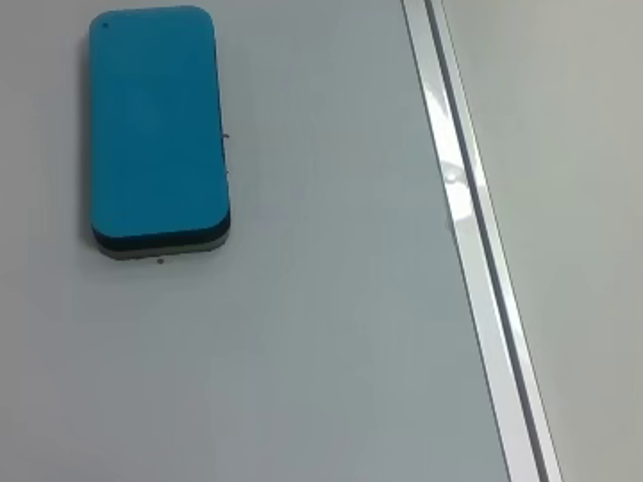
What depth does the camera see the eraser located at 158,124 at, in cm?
43.0 centimetres
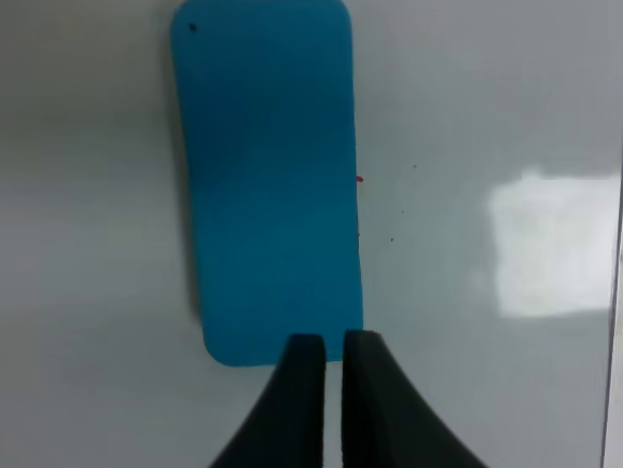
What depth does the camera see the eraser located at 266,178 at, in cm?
19.4 centimetres
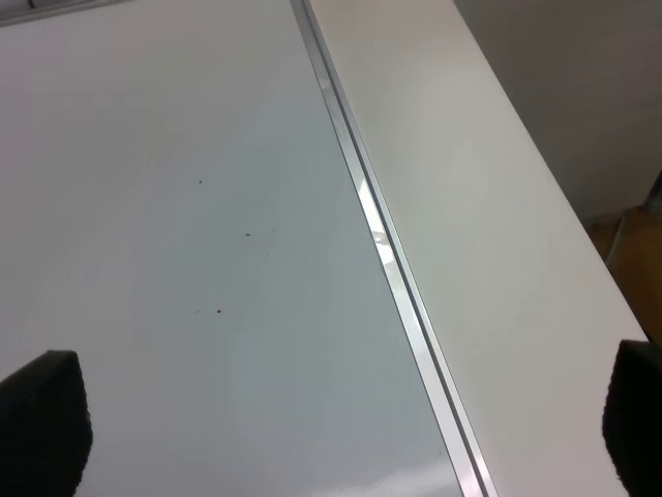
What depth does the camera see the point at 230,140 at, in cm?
51.2 centimetres
